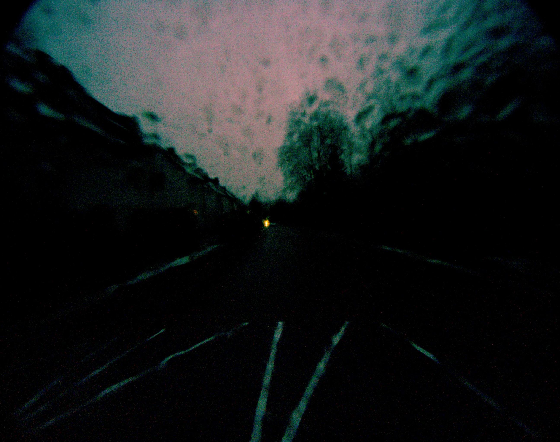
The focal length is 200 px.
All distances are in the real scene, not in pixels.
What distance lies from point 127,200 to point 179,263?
4.33 metres

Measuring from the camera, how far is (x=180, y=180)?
49.2ft

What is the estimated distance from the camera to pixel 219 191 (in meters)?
23.6

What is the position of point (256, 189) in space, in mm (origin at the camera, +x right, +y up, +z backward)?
(-6477, 8696, -51330)

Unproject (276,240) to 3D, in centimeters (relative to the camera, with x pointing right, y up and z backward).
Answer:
(-42, -149, -1710)

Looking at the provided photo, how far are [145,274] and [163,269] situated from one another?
2.09ft

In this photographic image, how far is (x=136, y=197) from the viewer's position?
544 inches

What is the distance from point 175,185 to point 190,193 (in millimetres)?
1168

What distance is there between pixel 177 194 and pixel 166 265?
965 centimetres

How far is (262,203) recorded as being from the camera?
51.5 metres

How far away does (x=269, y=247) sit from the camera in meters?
12.3

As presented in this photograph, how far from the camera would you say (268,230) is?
110ft

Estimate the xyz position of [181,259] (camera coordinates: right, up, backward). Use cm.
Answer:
(-403, -147, -792)

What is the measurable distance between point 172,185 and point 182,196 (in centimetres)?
110

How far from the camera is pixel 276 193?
36.8 meters

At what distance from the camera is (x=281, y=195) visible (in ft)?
121

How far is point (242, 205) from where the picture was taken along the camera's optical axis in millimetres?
36108
